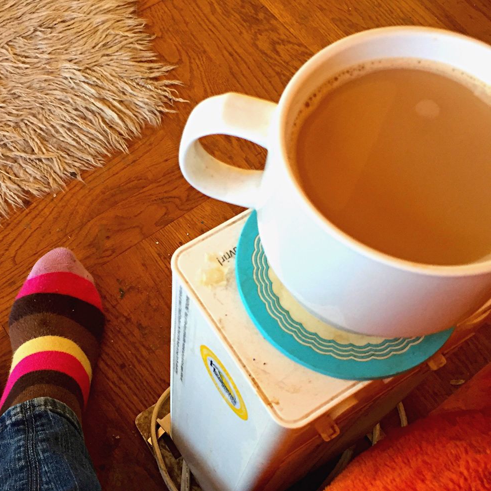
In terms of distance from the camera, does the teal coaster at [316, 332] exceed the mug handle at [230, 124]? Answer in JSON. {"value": true}
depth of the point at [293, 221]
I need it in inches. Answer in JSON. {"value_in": 13.6}
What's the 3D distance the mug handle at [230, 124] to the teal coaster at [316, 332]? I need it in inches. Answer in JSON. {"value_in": 4.4}
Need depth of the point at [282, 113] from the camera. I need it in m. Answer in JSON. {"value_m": 0.348}
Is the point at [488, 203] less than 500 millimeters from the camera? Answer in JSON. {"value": true}
